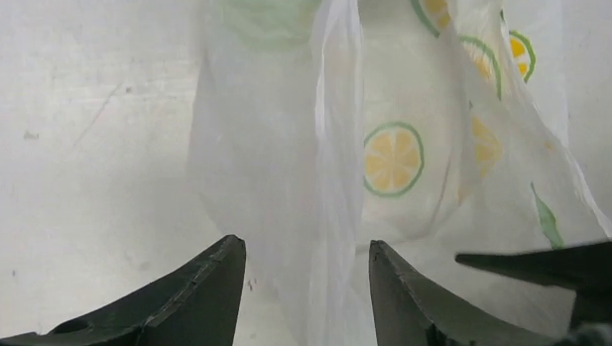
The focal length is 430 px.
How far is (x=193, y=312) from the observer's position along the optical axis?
3.64 inches

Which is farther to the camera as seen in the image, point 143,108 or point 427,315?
point 143,108

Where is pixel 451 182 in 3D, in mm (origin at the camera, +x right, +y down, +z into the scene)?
(135, 9, 392)

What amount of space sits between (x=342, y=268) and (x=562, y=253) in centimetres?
12.3

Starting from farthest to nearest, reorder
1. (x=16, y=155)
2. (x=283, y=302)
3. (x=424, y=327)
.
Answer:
(x=283, y=302) > (x=16, y=155) > (x=424, y=327)

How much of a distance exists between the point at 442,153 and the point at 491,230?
8.7 cm

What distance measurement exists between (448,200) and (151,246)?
261mm

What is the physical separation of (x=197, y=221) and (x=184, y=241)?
0.018 m

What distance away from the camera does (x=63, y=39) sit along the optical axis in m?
0.300

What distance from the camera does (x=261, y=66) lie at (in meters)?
0.337

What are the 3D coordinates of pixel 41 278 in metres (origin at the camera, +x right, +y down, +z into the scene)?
(-0.190, 0.076, 0.307)

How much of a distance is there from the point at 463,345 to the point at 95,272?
317 millimetres

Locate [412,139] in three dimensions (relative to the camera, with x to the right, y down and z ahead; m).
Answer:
(0.093, -0.029, 0.377)

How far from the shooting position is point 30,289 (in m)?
0.305

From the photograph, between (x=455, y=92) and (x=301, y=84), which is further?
(x=455, y=92)

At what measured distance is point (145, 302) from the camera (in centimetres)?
8.7

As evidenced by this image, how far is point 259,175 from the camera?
34.4cm

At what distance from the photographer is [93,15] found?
303mm

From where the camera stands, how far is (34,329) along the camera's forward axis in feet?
1.011

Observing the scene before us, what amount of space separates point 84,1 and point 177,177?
13.4 centimetres

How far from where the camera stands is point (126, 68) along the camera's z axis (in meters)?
0.312

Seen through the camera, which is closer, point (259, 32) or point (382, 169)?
point (259, 32)

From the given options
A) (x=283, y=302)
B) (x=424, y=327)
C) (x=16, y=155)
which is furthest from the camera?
(x=283, y=302)
